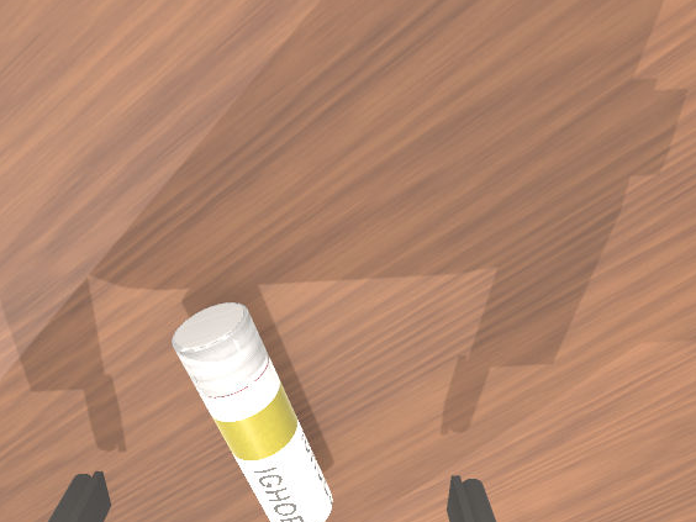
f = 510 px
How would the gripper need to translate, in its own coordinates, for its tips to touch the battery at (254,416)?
0.1 inches to the left, 0.8 inches up, 0.1 inches back.
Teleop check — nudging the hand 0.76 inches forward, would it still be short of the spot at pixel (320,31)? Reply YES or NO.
NO.
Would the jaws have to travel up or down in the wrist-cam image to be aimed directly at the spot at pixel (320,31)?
Up.
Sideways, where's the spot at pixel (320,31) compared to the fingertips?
0.3 inches to the right.
